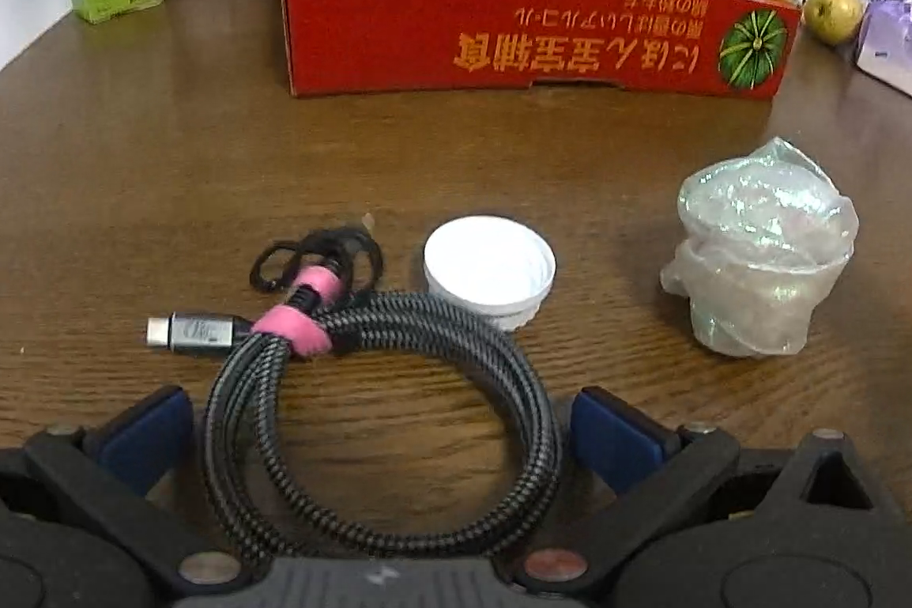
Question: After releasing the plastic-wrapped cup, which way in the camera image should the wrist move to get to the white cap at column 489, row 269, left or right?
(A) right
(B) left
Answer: (B)

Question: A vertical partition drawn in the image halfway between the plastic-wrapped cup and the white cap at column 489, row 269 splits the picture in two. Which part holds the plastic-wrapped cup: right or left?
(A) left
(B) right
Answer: (B)

